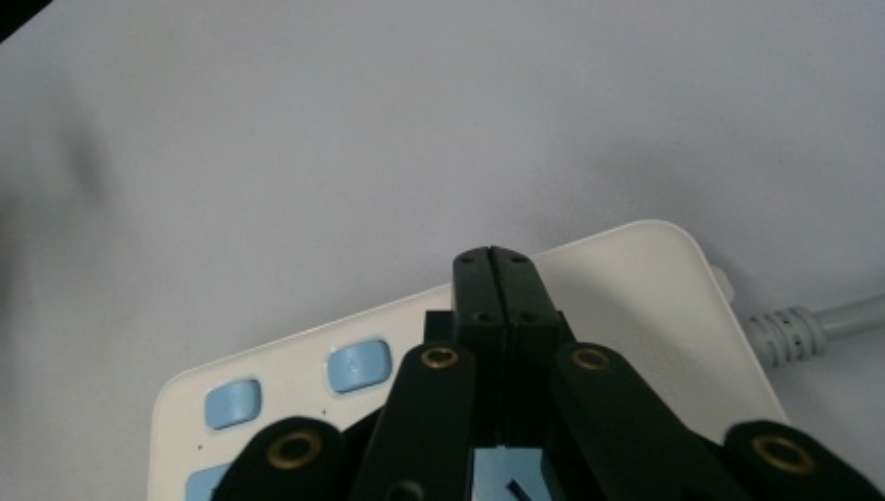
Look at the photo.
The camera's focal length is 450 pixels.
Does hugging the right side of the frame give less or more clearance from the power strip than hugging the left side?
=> less
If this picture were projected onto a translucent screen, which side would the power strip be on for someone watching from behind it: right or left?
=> left
